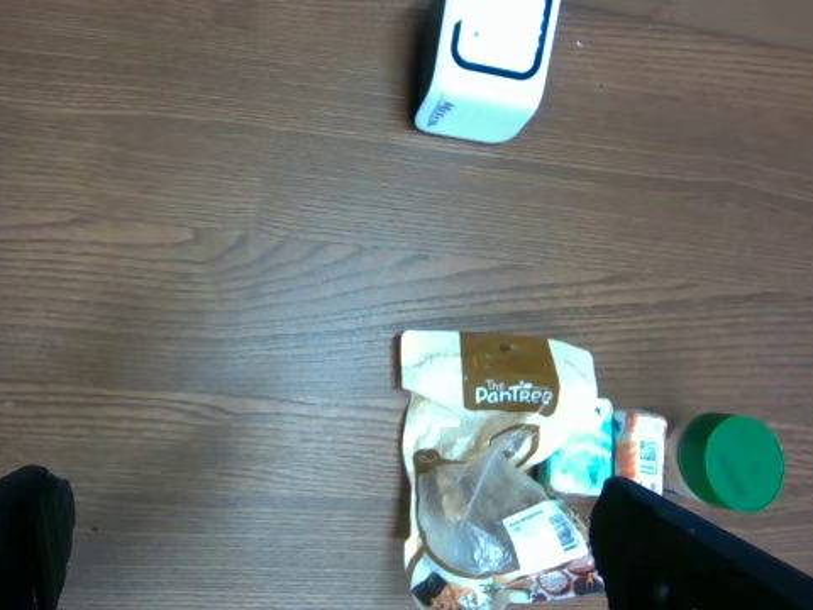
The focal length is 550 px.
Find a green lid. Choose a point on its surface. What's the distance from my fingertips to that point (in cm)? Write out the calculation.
Where the fingertips would meet: at (320, 502), depth: about 9.5 cm
Green lid: at (727, 451), depth: about 37.8 cm
Forward = object depth - fingertip depth = 37.8 - 9.5 = 28.3 cm
Right of the fingertips: about 28.0 cm
Down from the fingertips: about 6.6 cm
Distance = sqrt(forward^2 + right^2 + down^2) = sqrt(28.3^2 + 28.0^2 + 6.6^2) = 40.4 cm
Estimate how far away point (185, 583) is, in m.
0.38
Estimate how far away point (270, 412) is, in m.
0.41
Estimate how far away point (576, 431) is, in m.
0.42
